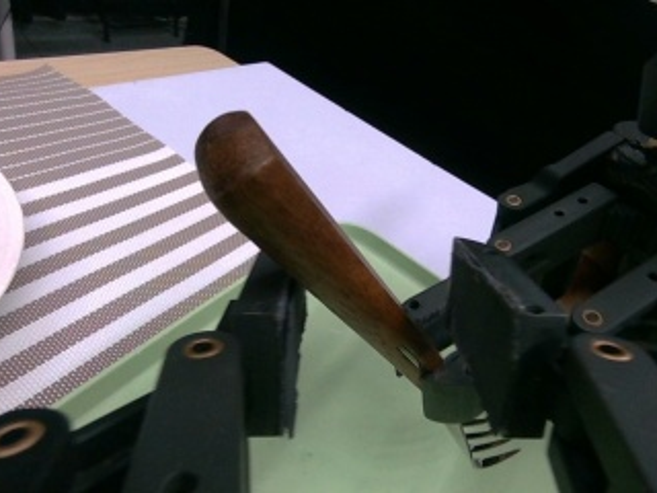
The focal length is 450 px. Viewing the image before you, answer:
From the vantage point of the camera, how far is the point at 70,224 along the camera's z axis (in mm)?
269

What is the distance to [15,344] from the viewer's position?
206mm

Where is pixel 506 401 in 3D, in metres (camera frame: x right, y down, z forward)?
(0.031, 0.027, 0.076)

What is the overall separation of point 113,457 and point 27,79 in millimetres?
419

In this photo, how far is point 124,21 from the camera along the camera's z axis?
231.5 centimetres

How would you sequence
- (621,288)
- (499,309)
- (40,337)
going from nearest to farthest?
(499,309)
(621,288)
(40,337)

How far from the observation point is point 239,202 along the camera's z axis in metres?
0.086

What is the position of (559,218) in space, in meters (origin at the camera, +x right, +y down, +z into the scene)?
(0.078, -0.009, 0.149)

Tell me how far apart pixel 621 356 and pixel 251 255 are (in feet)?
0.831

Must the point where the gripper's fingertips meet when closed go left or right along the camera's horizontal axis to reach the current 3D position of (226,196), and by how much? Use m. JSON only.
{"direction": "left", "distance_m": 0.031}

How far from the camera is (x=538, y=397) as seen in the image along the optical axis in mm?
76

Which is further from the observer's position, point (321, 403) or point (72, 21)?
point (72, 21)

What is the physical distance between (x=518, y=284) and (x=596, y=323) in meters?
0.049

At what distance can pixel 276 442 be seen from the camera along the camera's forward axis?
0.689 feet

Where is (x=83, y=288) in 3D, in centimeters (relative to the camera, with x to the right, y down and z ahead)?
(-13.1, 2.2, 23.9)

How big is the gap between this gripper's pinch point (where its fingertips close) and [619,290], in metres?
0.067

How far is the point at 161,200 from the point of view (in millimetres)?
311

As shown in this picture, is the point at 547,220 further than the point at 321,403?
No

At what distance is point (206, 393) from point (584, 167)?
0.156 meters

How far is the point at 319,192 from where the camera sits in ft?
1.271

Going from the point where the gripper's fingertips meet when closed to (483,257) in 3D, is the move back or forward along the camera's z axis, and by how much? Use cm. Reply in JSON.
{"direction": "back", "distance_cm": 2.2}

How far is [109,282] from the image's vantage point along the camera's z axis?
0.248 m

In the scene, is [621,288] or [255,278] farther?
[621,288]

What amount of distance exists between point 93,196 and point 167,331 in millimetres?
127

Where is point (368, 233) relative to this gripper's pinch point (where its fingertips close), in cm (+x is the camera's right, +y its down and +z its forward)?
(1.8, -1.8, 22.8)

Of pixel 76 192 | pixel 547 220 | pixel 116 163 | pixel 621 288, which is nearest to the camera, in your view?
pixel 621 288
